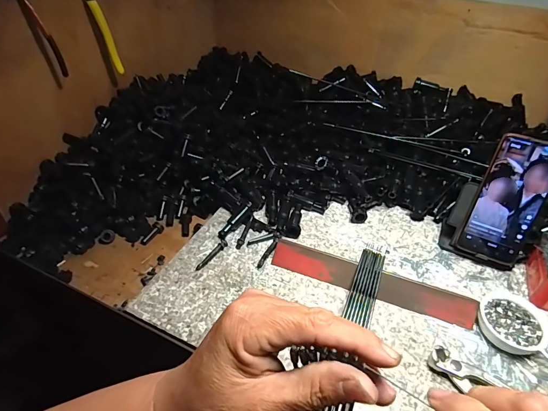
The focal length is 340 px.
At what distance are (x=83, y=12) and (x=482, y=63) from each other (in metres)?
0.68

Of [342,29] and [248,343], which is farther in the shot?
[342,29]

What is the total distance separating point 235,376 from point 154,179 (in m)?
0.47

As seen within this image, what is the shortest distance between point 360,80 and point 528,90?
0.30 meters

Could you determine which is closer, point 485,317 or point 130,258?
point 485,317

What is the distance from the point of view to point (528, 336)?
377 millimetres

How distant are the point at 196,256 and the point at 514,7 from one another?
65.4 cm

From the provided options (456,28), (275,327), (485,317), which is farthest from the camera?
(456,28)

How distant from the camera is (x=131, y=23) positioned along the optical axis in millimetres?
611

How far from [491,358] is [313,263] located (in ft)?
0.76

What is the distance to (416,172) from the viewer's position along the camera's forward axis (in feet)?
1.80

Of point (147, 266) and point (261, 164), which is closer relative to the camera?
point (147, 266)

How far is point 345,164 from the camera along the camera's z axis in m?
0.58

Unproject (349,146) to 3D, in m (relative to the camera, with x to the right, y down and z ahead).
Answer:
(0.141, -0.110, 0.632)

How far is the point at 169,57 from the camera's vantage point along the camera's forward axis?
27.51 inches

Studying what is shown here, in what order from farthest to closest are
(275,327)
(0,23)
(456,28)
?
(456,28) → (0,23) → (275,327)

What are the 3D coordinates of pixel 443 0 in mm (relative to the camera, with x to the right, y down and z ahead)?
(301, -364, 594)

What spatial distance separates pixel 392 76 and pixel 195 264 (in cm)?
53.7

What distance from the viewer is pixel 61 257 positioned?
0.52m

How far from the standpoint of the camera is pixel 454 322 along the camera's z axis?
0.41 metres

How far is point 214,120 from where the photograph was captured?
63.7 cm

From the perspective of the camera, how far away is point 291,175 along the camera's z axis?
1.985 ft

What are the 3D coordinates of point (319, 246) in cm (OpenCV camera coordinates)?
(6.7, 6.1, 50.3)
